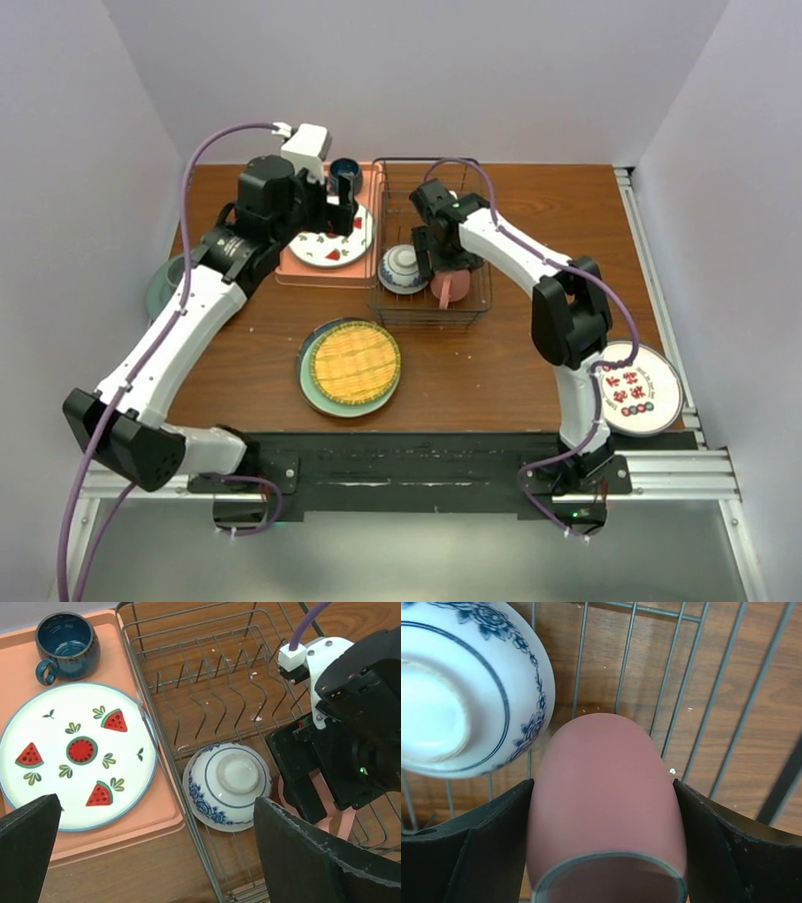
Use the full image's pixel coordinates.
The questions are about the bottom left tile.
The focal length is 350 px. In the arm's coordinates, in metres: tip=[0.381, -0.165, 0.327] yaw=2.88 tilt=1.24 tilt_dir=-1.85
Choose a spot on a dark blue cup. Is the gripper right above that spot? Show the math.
Dark blue cup: at (65, 640)
Going straight down, the gripper lands at: (154, 860)
Offset right in the image: about -0.134 m
Offset up in the image: about 0.300 m
Image right, in the arm's axes = (cos(yaw), sin(yaw)) = (cos(2.88), sin(2.88)) = (-0.966, 0.259)
Image up, in the arm's axes = (-sin(yaw), cos(yaw)) = (-0.259, -0.966)
Move = offset right * image right + offset up * image up = -0.134 * (-0.966, 0.259) + 0.300 * (-0.259, -0.966) = (0.052, -0.325) m
Goal = tip + move = (0.381, -0.165) + (0.052, -0.325) = (0.433, -0.490) m
Length of the move = sqrt(0.052^2 + (-0.325)^2) = 0.329 m
Lined up (within 0.02 m)? 0.329 >= 0.02, so no
